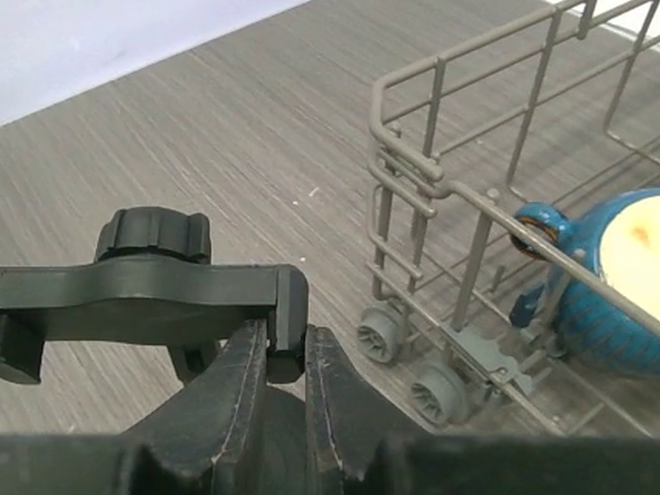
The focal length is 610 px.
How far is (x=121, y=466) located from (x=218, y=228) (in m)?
0.402

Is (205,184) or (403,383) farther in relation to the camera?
(205,184)

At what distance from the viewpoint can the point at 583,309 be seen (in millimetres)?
265

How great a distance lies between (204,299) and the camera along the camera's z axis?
0.140m

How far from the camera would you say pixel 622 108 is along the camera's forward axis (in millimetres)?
524

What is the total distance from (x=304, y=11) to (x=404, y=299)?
44.8cm

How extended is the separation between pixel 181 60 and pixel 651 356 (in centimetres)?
48.4

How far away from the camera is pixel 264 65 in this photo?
1.882 feet

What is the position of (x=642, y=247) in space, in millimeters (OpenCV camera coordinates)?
(131, 0, 261)

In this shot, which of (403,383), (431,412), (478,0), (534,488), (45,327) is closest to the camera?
(534,488)

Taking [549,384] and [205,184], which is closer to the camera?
[549,384]

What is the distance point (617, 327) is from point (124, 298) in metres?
0.205

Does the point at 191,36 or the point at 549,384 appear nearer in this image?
the point at 549,384

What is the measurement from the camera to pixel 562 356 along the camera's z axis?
1.032ft

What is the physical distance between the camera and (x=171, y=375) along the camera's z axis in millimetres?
351

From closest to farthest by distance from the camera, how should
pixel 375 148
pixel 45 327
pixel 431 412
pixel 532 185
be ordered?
pixel 45 327
pixel 375 148
pixel 431 412
pixel 532 185

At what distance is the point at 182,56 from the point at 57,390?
0.366 meters

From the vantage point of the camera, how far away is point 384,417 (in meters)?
0.088

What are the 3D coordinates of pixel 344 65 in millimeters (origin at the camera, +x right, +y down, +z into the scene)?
(13, -170, 571)

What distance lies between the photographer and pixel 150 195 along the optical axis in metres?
0.456

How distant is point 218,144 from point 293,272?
37.2 centimetres

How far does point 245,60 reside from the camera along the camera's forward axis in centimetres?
58.0

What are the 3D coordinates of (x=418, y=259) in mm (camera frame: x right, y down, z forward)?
(40, 6, 278)
